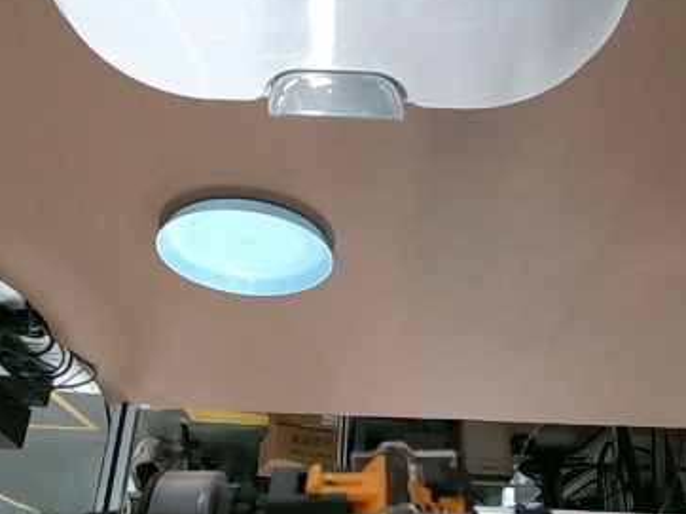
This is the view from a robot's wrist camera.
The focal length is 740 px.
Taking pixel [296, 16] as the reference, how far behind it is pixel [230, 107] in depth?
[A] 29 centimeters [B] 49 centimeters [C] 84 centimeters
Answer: A
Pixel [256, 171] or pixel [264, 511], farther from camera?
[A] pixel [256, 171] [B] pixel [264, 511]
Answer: A
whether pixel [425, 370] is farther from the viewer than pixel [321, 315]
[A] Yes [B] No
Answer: A
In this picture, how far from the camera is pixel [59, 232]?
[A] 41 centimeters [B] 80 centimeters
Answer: B
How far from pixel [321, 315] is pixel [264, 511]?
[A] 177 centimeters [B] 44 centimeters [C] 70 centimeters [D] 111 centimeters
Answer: C
